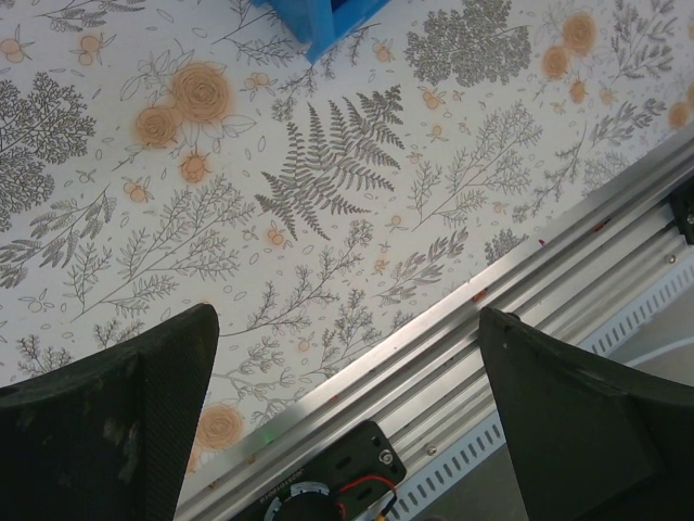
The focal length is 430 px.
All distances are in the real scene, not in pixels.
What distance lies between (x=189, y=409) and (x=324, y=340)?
0.254 m

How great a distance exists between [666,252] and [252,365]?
47.6 cm

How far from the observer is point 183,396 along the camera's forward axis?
116 mm

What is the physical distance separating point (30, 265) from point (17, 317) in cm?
3.9

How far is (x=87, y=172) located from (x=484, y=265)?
345mm

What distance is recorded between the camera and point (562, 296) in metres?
0.446

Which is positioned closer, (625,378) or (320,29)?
(625,378)

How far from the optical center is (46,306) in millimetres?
305

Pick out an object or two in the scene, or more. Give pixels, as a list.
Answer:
- aluminium rail (521, 315)

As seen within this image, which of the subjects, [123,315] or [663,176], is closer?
[123,315]

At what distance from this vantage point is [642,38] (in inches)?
17.24

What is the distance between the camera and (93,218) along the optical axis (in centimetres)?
30.8

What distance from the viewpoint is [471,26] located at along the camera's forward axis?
1.244 feet

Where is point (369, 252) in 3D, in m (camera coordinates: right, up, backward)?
(0.023, 0.008, -0.374)

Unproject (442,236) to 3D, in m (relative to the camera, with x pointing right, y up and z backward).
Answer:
(0.093, 0.023, -0.394)

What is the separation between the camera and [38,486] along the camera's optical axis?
6.3 cm

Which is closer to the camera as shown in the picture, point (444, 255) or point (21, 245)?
point (21, 245)

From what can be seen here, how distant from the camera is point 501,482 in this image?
0.446 m
